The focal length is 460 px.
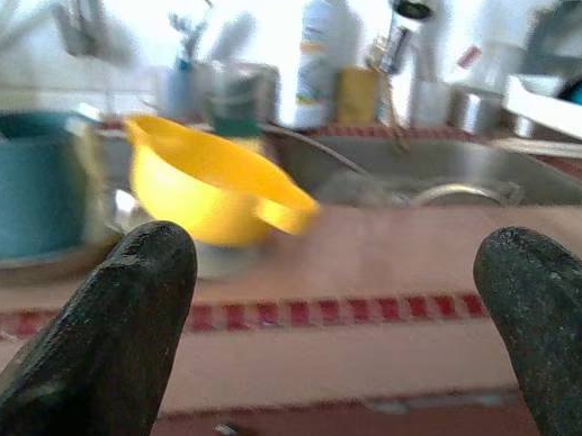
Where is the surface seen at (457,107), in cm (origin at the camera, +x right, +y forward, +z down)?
(28.8, 77.7, -19.2)

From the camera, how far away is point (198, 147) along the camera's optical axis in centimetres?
35.3

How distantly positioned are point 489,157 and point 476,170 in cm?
3.2

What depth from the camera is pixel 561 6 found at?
700 millimetres

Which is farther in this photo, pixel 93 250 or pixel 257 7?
pixel 257 7

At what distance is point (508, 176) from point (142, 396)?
0.749 metres

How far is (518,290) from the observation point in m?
0.085

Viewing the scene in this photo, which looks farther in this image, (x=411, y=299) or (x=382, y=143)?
(x=382, y=143)

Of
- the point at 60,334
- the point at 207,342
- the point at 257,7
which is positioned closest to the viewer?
the point at 60,334

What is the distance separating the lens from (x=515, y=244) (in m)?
0.090

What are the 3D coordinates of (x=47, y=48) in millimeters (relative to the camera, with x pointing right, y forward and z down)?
(-371, 701, -259)

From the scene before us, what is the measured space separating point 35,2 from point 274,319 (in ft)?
2.161

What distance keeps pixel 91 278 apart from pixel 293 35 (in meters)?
0.639

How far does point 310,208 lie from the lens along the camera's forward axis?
295mm

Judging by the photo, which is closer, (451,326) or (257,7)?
(451,326)

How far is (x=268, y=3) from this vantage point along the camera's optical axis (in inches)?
28.21

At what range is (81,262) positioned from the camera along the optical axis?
0.952ft

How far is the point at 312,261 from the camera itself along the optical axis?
333 mm

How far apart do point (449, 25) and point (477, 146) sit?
21.6 centimetres

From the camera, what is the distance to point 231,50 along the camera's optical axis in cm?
73.8

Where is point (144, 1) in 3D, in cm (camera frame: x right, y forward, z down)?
(-22.2, 69.2, -32.9)

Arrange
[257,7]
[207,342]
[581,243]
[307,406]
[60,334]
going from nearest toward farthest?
[60,334] < [207,342] < [307,406] < [581,243] < [257,7]
